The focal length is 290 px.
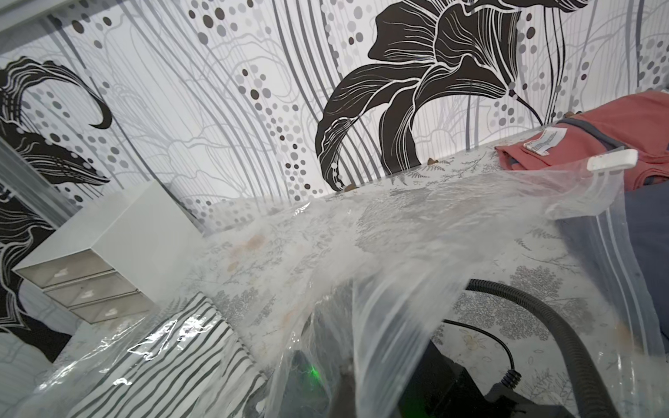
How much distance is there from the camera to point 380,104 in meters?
0.530

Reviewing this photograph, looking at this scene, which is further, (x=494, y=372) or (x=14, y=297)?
(x=14, y=297)

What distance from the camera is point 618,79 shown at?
0.487 metres

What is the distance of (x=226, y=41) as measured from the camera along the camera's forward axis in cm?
48.1

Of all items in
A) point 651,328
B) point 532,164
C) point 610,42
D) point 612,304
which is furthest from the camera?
point 610,42

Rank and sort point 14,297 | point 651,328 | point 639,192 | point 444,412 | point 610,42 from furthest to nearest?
point 14,297 → point 610,42 → point 639,192 → point 651,328 → point 444,412

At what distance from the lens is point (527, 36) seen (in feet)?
1.506

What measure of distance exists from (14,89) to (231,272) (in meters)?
0.454

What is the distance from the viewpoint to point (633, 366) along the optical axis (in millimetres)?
235

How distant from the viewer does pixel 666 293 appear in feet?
0.781

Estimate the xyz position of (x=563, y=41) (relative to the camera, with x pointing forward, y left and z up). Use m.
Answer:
(0.460, -0.389, 0.267)

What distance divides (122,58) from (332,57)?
338 mm

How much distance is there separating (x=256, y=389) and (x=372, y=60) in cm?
48.0

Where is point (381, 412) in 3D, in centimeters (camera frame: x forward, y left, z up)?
(7.0, -1.1, -4.5)

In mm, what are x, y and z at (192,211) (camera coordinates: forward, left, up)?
(670, 305, -4)

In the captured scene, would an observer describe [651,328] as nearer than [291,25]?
Yes

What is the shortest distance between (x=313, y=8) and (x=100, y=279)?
514 millimetres

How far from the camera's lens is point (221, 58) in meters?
0.496

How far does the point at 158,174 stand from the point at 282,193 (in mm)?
244

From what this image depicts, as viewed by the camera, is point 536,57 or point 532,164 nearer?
point 532,164

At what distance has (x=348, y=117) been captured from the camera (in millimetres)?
545

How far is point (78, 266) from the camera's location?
480 mm

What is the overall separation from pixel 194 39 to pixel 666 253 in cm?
65.5
